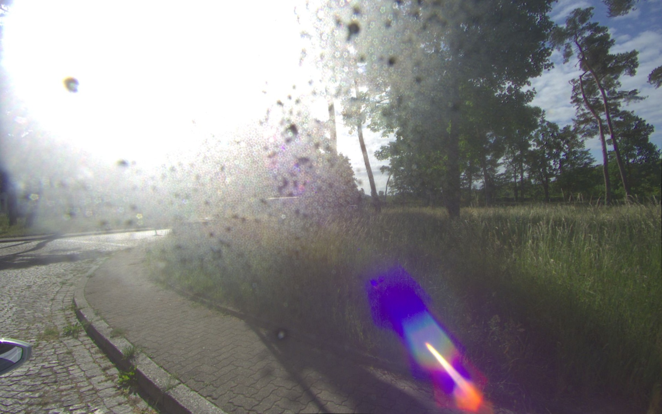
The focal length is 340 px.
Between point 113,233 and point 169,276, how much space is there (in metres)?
18.0

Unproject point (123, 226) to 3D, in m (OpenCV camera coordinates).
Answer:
(-15.69, 0.94, 25.50)

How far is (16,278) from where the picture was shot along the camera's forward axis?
25.2ft

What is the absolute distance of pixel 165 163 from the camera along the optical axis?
44021mm

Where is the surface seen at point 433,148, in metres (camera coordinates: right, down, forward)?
(4.87, -2.98, 16.17)

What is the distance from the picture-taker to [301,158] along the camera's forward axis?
24971 millimetres

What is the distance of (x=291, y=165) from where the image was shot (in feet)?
46.5

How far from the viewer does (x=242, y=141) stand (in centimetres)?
2057

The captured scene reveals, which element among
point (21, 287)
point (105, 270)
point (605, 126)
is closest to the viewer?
point (21, 287)

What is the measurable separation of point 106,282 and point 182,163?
138 ft

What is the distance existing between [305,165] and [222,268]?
18907 mm

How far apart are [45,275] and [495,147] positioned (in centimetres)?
4345

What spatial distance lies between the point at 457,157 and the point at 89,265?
51.0 feet

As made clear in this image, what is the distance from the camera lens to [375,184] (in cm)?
3245

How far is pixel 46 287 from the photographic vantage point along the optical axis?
6.92 metres

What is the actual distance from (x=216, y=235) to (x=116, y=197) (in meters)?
52.8

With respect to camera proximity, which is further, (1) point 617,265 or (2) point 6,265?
(2) point 6,265

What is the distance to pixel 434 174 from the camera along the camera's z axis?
1913cm

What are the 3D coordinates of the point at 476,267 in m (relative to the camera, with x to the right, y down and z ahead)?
(1.52, 0.54, 3.54)

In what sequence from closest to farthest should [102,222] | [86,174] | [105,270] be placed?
[105,270] → [102,222] → [86,174]

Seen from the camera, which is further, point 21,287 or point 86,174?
point 86,174

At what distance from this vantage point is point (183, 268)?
6532 mm

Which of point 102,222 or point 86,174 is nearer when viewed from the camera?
point 102,222
